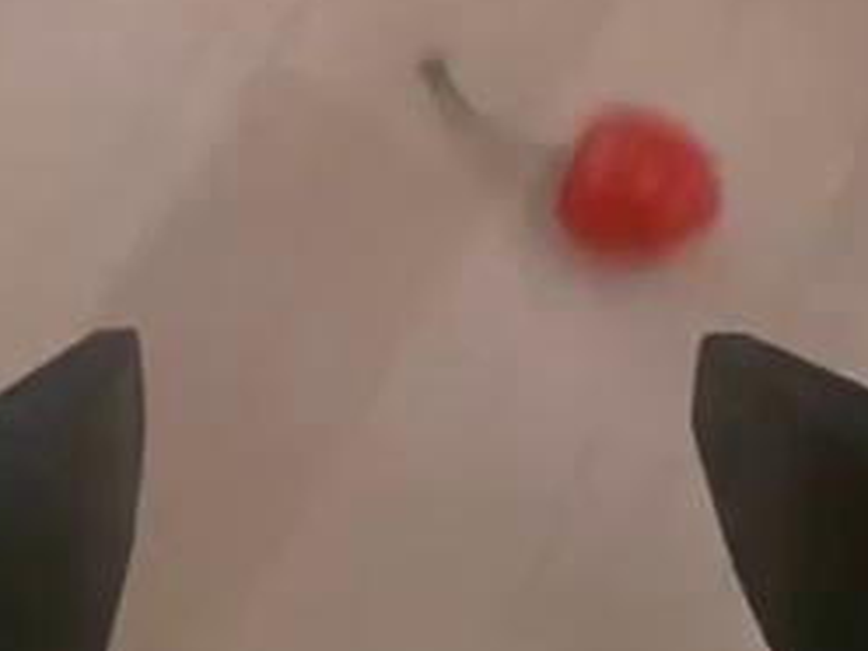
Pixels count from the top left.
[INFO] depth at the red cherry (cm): 18
